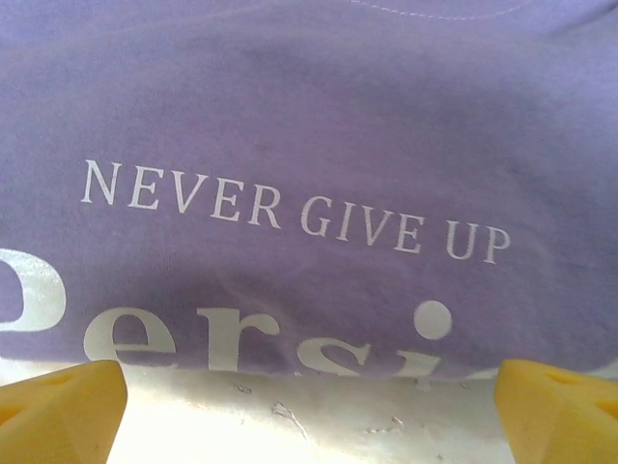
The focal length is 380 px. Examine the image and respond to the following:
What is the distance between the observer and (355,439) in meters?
0.141

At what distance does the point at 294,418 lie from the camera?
0.462 ft

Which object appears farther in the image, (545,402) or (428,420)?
(428,420)

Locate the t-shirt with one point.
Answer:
[309,126]

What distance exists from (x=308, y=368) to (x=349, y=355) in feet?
0.049

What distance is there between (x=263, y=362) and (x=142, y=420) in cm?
5.5

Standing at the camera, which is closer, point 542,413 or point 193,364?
point 542,413

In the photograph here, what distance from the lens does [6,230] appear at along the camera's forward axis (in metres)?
0.105

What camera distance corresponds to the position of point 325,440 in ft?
0.460

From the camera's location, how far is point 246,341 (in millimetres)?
119

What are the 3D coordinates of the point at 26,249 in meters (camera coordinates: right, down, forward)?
(-0.079, 0.004, 0.105)

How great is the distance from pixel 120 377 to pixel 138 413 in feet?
0.186

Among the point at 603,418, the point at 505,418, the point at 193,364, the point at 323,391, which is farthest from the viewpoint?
the point at 323,391

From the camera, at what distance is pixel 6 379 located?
0.449 ft

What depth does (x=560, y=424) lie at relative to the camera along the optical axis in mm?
72

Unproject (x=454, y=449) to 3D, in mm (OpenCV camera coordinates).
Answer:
(55, 81, 142)

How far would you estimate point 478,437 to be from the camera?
0.143m
